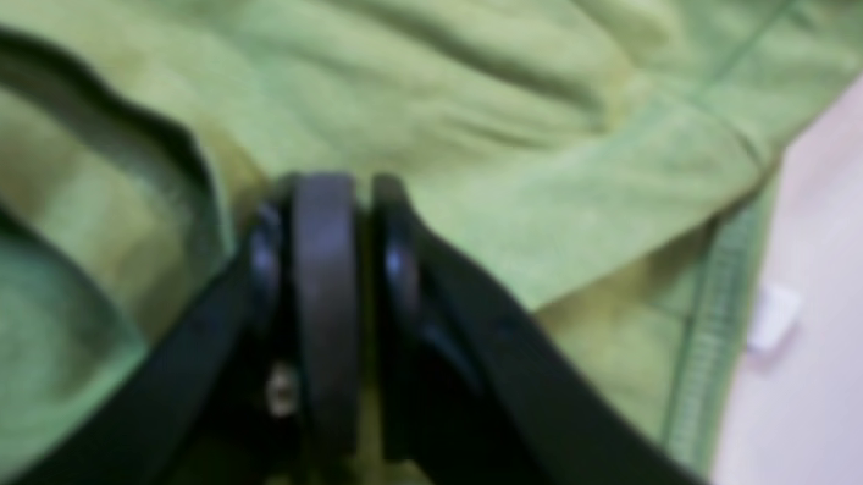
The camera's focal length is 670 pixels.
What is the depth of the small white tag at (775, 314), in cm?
13.2
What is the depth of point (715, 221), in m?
0.127
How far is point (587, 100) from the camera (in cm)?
12.4
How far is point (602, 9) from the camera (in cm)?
12.3
